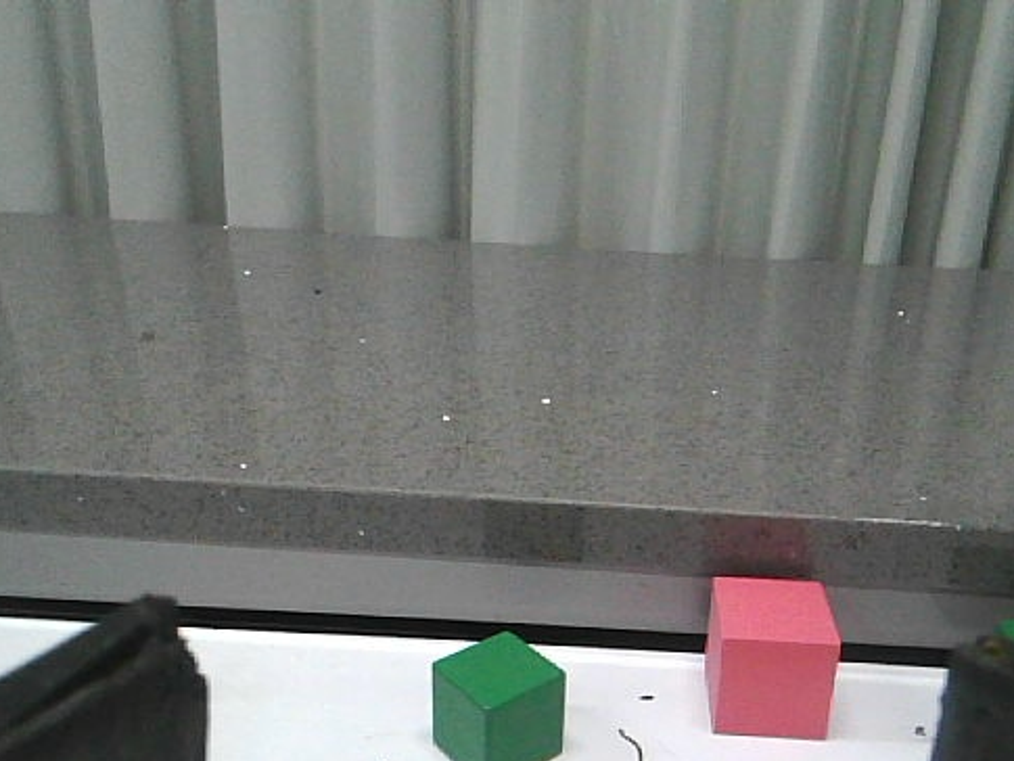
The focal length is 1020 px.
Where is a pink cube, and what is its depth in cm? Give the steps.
Location: (774, 642)
Edges: (767, 734), (777, 579)
Span in the image = sqrt((777 - 767)**2 + (734 - 579)**2) = 155 px
Physical span ~ 8.1 cm
Depth = focal length * physical span / span in the image = 1020 * 8.1 / 155 = 53.3 cm
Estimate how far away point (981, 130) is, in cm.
109.6
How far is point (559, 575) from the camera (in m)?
0.588
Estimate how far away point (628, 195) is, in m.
1.154
